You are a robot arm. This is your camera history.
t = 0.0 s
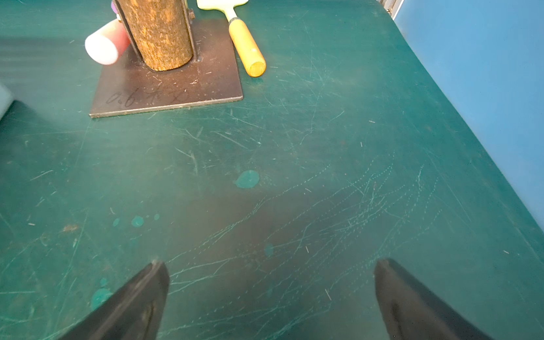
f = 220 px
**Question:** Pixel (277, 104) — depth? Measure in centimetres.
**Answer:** about 23.9cm

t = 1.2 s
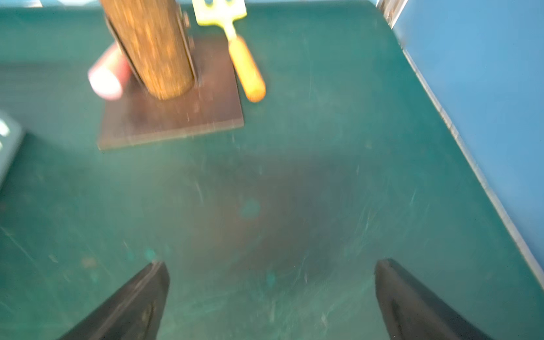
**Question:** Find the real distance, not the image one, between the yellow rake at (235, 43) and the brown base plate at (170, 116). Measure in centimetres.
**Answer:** about 12.0cm

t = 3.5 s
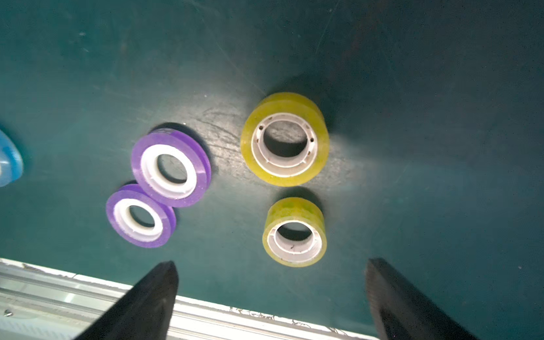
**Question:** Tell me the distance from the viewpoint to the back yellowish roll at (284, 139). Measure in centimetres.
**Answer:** about 13.8cm

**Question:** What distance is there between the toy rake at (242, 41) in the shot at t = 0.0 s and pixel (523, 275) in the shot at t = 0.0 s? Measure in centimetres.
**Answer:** about 32.9cm

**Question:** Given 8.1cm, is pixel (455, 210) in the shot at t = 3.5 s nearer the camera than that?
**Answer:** no

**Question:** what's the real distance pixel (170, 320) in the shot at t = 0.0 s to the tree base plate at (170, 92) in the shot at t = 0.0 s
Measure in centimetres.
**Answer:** about 19.1cm

